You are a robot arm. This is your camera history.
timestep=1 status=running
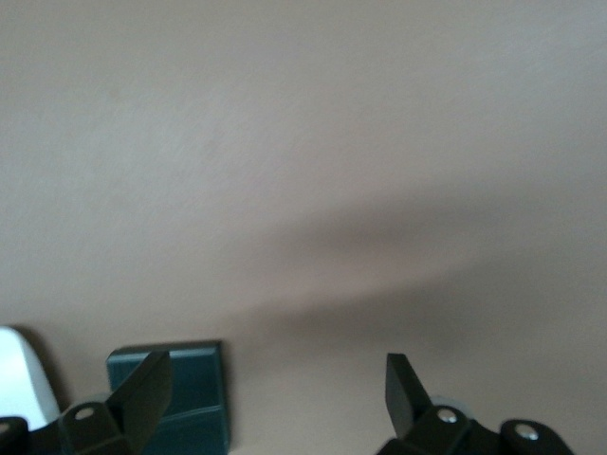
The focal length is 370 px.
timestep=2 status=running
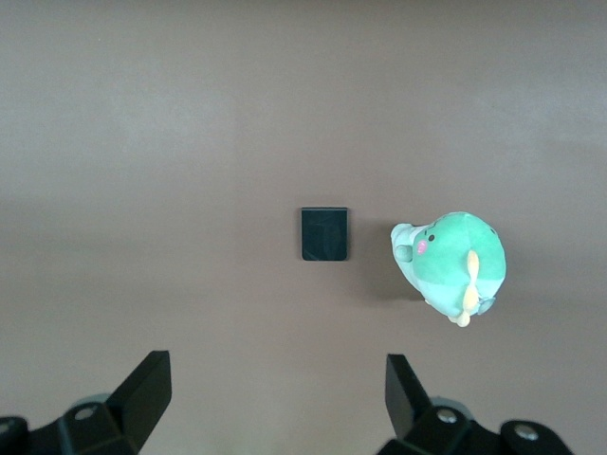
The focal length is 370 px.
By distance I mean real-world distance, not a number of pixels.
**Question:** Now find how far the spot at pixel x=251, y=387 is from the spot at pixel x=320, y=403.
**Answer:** About 126 mm apart.

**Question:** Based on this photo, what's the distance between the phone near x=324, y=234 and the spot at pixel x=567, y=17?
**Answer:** I get 462 mm.

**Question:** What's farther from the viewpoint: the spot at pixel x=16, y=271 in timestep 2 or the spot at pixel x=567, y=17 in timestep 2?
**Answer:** I think the spot at pixel x=16, y=271 in timestep 2.

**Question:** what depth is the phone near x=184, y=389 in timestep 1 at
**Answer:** It's about 239 mm away.

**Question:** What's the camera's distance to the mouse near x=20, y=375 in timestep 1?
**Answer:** 236 mm from the camera.

